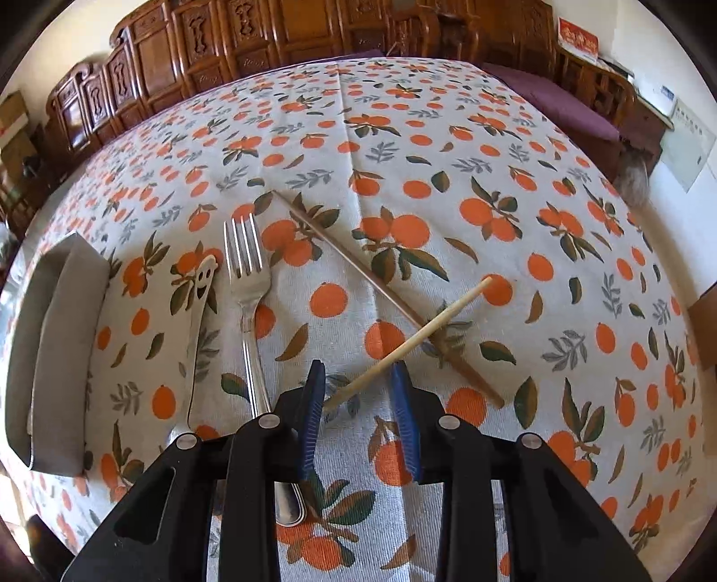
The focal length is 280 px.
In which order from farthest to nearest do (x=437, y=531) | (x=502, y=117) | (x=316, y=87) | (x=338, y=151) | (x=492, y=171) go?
(x=316, y=87) > (x=502, y=117) > (x=338, y=151) > (x=492, y=171) > (x=437, y=531)

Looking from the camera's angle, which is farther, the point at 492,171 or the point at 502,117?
the point at 502,117

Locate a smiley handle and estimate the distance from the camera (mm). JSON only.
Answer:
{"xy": [202, 280], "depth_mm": 161}

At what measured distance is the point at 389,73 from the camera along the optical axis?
0.337 metres

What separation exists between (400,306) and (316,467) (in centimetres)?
9.2

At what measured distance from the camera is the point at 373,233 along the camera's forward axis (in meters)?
0.169

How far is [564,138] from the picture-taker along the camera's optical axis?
235 millimetres

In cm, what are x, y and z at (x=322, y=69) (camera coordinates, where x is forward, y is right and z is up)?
(37.6, -6.4, 43.4)

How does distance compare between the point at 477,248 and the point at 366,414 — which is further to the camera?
the point at 477,248

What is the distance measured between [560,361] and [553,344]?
0.011m

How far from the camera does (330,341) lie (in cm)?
13.8

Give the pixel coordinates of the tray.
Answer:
(58,340)

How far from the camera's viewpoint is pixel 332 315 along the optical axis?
0.145m

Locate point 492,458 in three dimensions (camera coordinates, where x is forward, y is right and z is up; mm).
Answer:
(64, 40, -46)

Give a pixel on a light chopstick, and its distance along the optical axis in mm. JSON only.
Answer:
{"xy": [430, 327], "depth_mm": 136}

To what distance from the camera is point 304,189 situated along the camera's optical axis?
19.5 cm

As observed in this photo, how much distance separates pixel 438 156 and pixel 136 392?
293mm

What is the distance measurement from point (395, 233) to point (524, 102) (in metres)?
0.380

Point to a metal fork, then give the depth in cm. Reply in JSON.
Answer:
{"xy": [247, 269], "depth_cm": 16.3}

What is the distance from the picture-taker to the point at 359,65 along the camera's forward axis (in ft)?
1.235

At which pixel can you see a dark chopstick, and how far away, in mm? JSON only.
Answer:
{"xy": [359, 273], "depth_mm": 156}

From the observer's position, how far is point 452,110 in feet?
0.838
